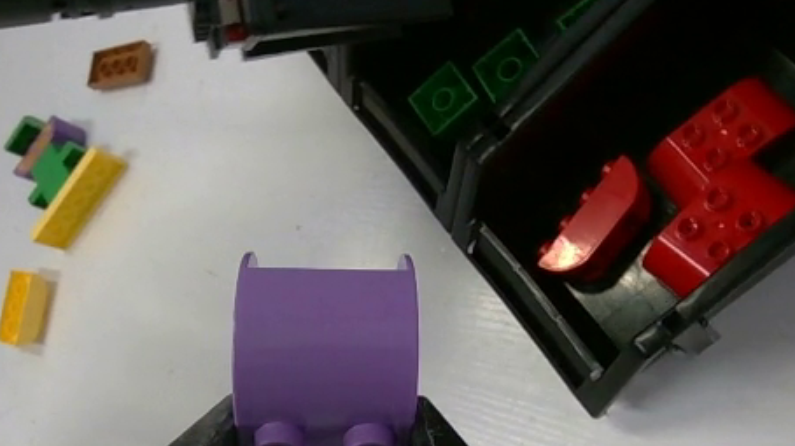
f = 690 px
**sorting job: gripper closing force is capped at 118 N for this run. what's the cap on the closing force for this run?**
the closing force is capped at 118 N.

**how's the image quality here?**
a bit soft and low-res, but clear enough

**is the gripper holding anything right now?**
yes, it's holding a purple toy block with a curved shape.

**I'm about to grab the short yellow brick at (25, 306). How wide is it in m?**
0.039

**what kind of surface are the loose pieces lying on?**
a plain whitish tabletop

